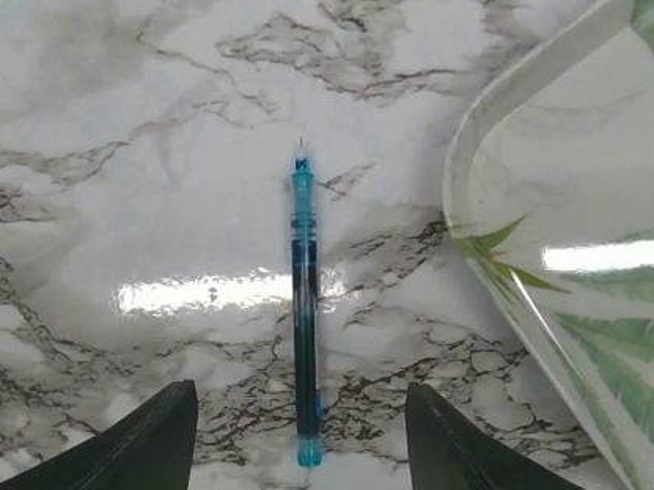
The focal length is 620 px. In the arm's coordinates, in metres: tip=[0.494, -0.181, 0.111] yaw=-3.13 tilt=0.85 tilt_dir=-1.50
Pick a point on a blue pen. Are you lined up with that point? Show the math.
Blue pen: pixel (304, 223)
Spot straight below the gripper: (327, 364)
Offset right in the image ≈ -0.007 m
Offset up in the image ≈ 0.053 m
Image right, in the arm's axes = (cos(yaw), sin(yaw)) = (cos(-3.13), sin(-3.13)) = (-1.000, -0.012)
Image up, in the arm's axes = (-sin(yaw), cos(yaw)) = (0.012, -1.000)
Move = offset right * image right + offset up * image up = -0.007 * (-1.000, -0.012) + 0.053 * (0.012, -1.000) = (0.008, -0.053) m
Target = tip + move = (0.494, -0.181) + (0.008, -0.053) = (0.502, -0.234) m
Length of the move = sqrt(0.008^2 + (-0.053)^2) = 0.054 m
Lined up (within 0.02 m)? 0.054 >= 0.02, so no
